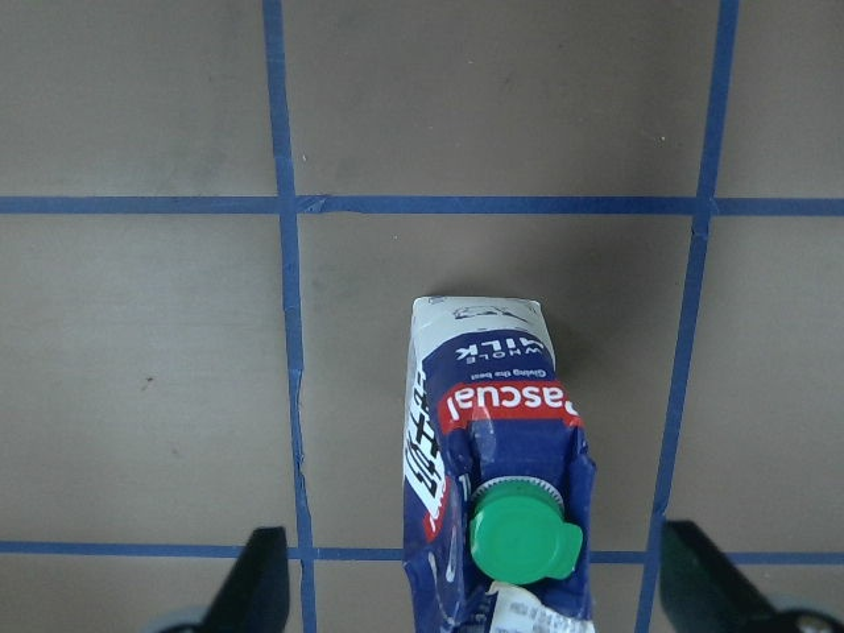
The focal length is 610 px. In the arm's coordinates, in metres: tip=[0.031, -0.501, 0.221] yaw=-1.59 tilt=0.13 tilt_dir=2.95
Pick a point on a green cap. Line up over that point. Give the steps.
Green cap: pixel (522, 543)
Going straight down, the gripper lands at: (464, 474)
Gap right in the picture ~ 0.017 m
Gap up in the picture ~ -0.021 m
Picture right, in the arm's axes = (cos(yaw), sin(yaw)) = (cos(-1.59), sin(-1.59)) = (-0.019, -1.000)
Picture up, in the arm's axes = (-sin(yaw), cos(yaw)) = (1.000, -0.019)
Move = gap right * picture right + gap up * picture up = 0.017 * (-0.019, -1.000) + (-0.021) * (1.000, -0.019) = (-0.021, -0.017) m
Target = tip + move = (0.031, -0.501) + (-0.021, -0.017) = (0.010, -0.518) m
Distance to move = sqrt((-0.021)**2 + (-0.017)**2) = 0.027 m
Lined up before moving (within 0.02 m)? 0.027 >= 0.02, so no
